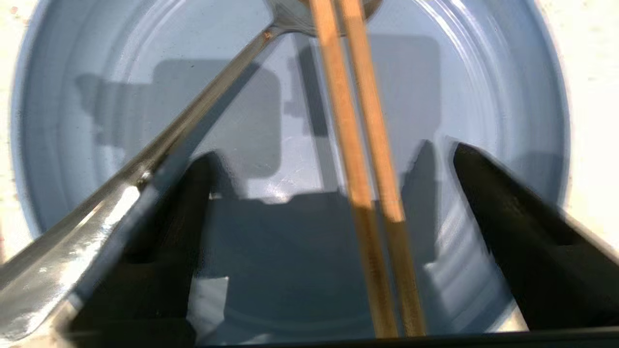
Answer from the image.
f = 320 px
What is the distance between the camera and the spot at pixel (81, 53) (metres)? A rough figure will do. approx. 0.12 metres
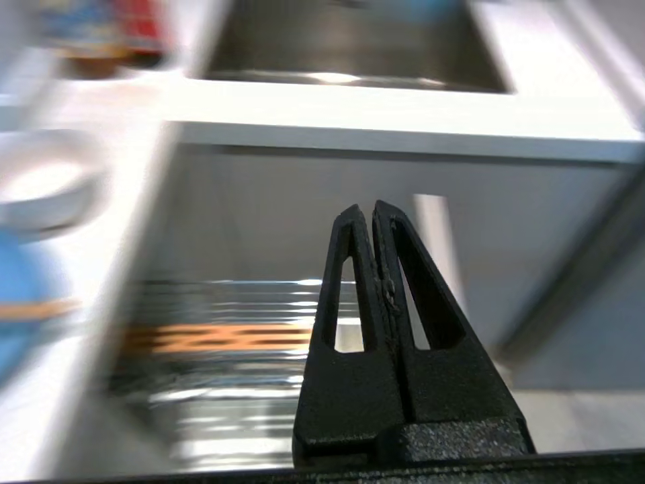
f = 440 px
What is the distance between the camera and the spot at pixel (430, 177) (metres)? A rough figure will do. approx. 0.68 metres
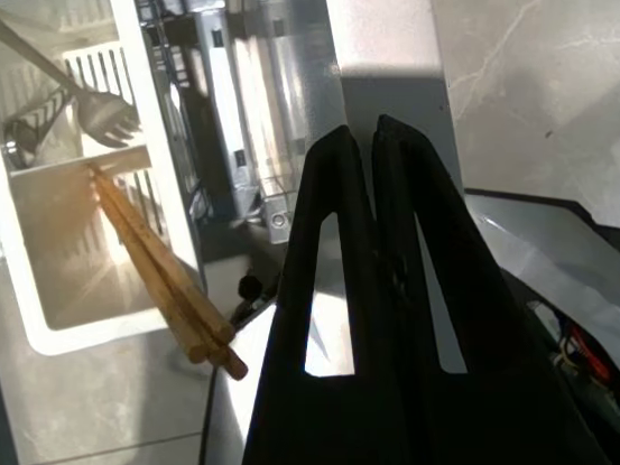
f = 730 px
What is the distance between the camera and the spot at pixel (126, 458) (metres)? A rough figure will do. approx. 0.98 metres
